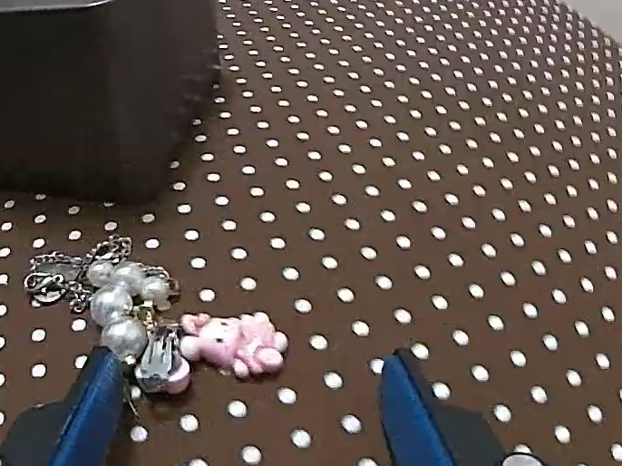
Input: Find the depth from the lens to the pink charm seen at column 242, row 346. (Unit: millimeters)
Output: In this image, the depth of the pink charm seen at column 242, row 346 is roughly 135 millimeters.
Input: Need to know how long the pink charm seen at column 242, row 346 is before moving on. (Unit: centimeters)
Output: The longest measurement of the pink charm seen at column 242, row 346 is around 3 centimeters.
